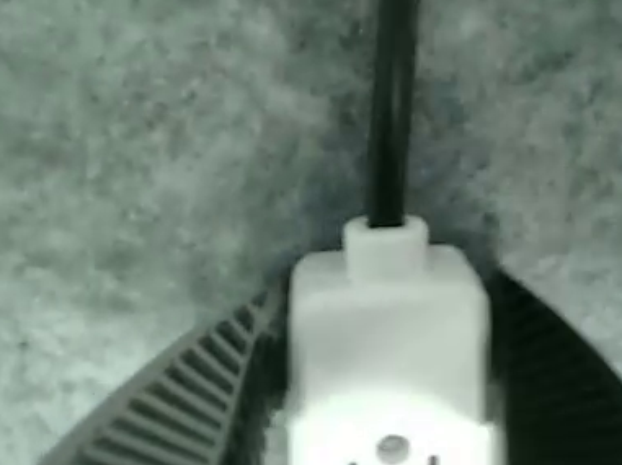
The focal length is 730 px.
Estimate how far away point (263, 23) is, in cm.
9.5
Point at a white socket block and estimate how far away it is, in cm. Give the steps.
Position in the image: (390, 438)
Opposite edges: (291, 401), (485, 395)
Size in pixels = √((485 - 291)² + (401 - 395)²) = 194 px
True size ≈ 2.8 cm
Distance = focal length · true size / size in pixels = 730 · 2.8 / 194 = 10.5 cm
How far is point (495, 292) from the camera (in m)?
0.117
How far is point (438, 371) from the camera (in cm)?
10.3
